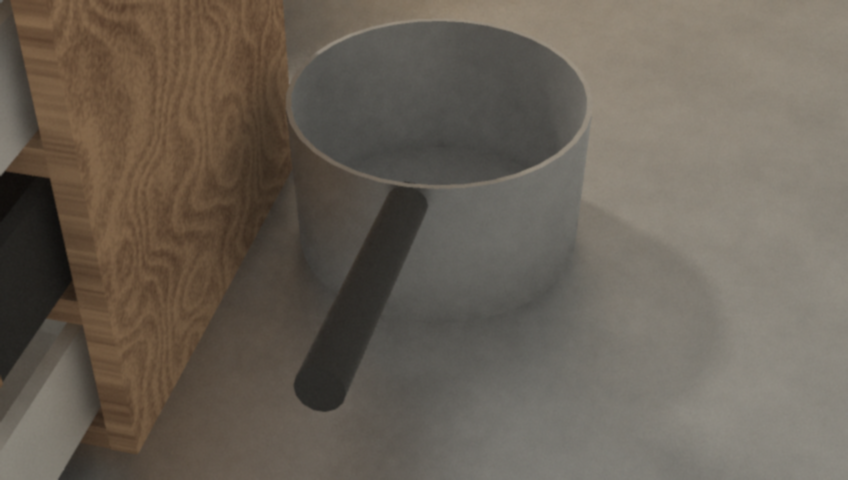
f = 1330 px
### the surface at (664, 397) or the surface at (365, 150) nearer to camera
The surface at (664, 397)

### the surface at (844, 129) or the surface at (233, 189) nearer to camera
The surface at (233, 189)

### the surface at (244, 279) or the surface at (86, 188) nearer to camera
The surface at (86, 188)

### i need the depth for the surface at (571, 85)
0.767 meters

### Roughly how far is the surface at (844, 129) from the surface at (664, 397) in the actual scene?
0.288 meters

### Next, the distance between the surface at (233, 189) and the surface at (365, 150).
0.125 meters

